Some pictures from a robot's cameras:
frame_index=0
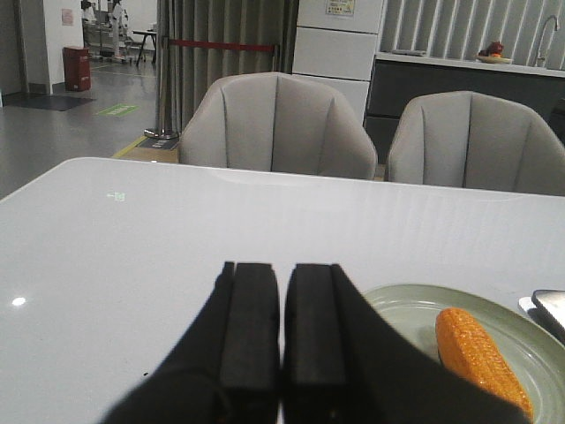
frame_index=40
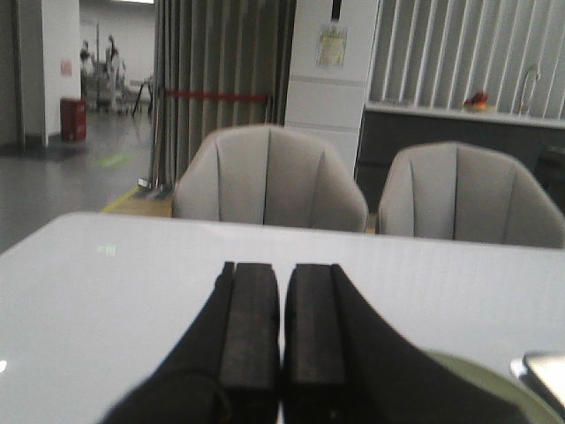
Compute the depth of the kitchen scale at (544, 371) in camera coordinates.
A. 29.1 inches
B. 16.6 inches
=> B. 16.6 inches
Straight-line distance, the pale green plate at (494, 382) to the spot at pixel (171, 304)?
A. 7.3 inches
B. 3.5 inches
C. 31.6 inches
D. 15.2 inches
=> D. 15.2 inches
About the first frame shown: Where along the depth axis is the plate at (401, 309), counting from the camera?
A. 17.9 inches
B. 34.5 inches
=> A. 17.9 inches
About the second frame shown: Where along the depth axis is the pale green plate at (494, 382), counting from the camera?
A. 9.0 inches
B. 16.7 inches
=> B. 16.7 inches
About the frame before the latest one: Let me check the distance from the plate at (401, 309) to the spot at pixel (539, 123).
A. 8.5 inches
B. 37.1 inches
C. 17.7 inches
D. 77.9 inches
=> B. 37.1 inches
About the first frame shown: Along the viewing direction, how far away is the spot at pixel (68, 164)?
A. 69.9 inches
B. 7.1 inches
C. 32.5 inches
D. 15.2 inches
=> C. 32.5 inches
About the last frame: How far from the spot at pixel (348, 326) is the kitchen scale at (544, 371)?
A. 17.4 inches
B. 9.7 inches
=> A. 17.4 inches
